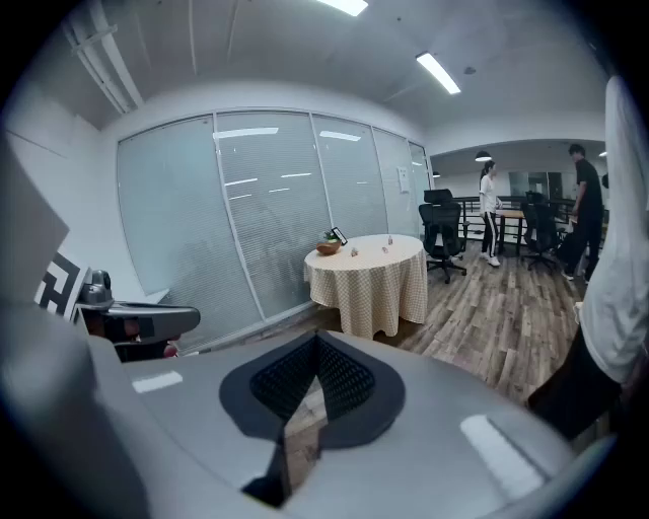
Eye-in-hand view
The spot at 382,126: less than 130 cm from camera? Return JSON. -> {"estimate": false}
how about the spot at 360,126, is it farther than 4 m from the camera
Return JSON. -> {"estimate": false}
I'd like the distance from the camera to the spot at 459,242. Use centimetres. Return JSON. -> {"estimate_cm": 153.4}
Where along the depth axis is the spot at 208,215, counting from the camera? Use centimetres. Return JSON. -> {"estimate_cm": 119.2}
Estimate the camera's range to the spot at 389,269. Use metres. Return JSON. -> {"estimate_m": 0.834}
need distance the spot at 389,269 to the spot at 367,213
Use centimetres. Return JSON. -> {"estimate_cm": 145.3}
